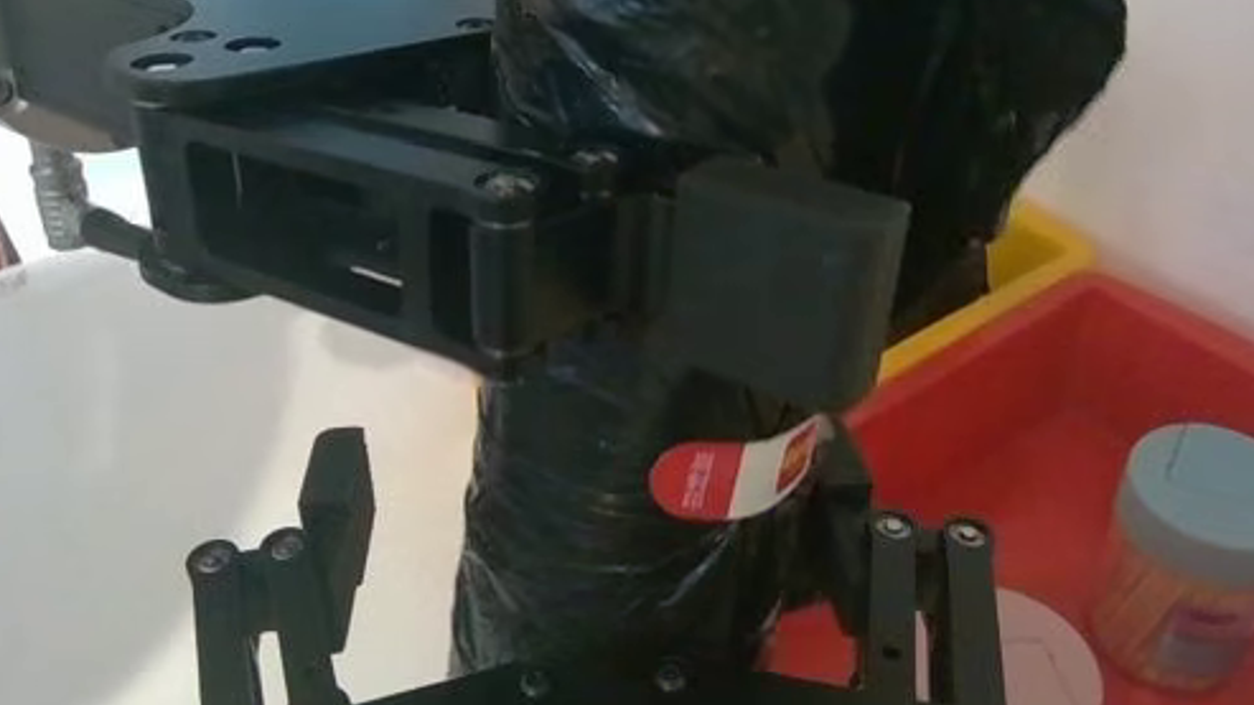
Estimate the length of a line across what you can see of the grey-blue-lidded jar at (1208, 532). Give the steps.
Physical span ≈ 8.7 cm
Endpoints: (1161, 683), (1240, 433)
Span in the image = √((1240 - 1161)² + (683 - 433)²) = 262 px
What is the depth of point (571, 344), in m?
0.106
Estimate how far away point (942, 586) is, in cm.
14.4
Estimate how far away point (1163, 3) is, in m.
0.365
